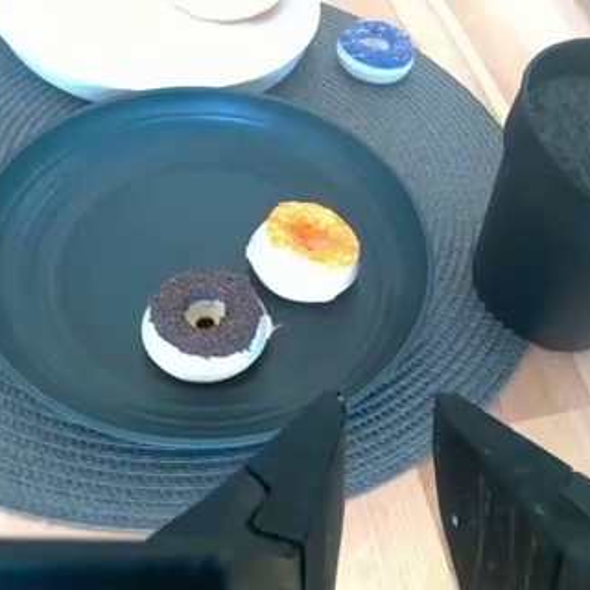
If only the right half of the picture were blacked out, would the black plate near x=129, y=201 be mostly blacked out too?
No
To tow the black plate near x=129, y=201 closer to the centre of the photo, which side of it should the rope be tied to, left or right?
Right
